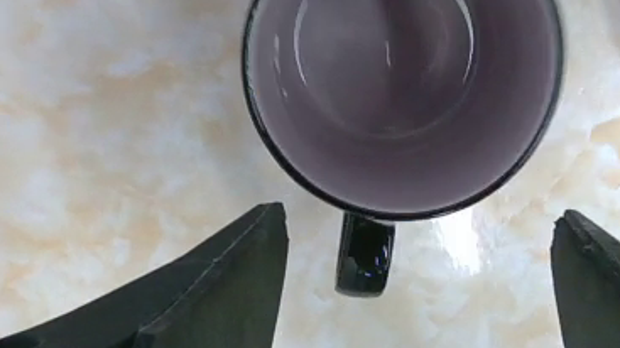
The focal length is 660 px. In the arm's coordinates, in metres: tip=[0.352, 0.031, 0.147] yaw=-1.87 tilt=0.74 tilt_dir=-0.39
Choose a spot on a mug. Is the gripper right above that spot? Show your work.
Mug: pixel (404, 53)
Going straight down, the gripper lands at: (405, 192)
Gap right in the image ~ 0.003 m
Gap up in the image ~ 0.039 m
Image right, in the arm's axes = (cos(yaw), sin(yaw)) = (cos(-1.87), sin(-1.87)) = (-0.295, -0.956)
Image up, in the arm's axes = (-sin(yaw), cos(yaw)) = (0.956, -0.295)
Move = gap right * image right + gap up * image up = 0.003 * (-0.295, -0.956) + 0.039 * (0.956, -0.295) = (0.036, -0.014) m
Target = tip + move = (0.352, 0.031) + (0.036, -0.014) = (0.388, 0.017) m
Length of the move = sqrt(0.036**2 + (-0.014)**2) = 0.039 m
Lined up (within 0.02 m)? 0.039 >= 0.02, so no
